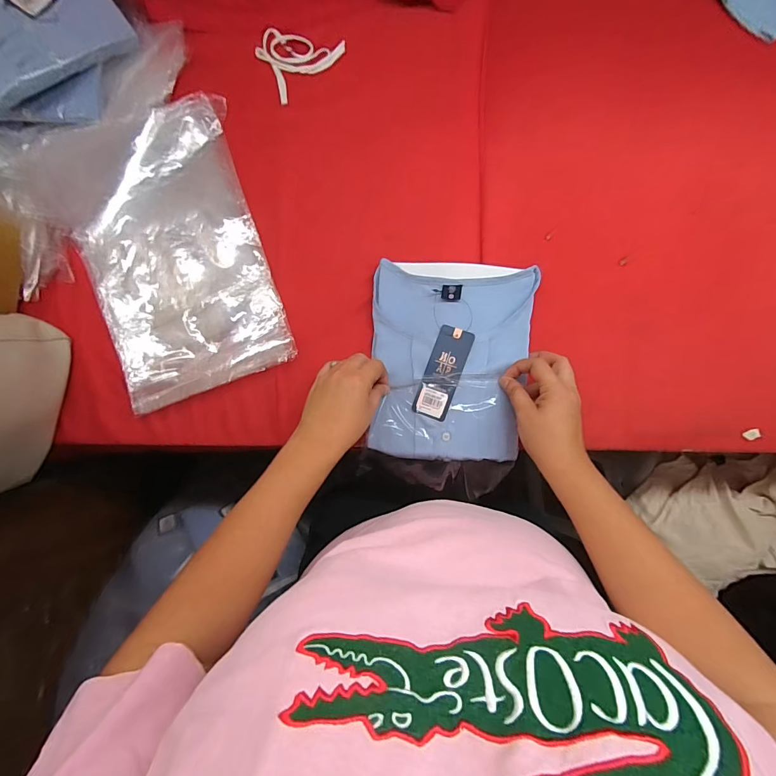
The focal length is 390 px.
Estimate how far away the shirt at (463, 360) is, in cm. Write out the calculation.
Edges: (453, 263), (453, 461)
Real size ≈ 26.2 cm
Size in pixels = 461 - 263 = 198 px
Distance = focal length × real size / size in pixels = 390 × 26.2 / 198 = 51.6 cm
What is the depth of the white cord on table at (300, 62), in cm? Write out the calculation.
Edges: (278, 96), (344, 40)
Real size ≈ 12.5 cm
Size in pixels = √((344 - 278)² + (96 - 40)²) = 87 px
Distance = focal length × real size / size in pixels = 390 × 12.5 / 87 = 56.0 cm
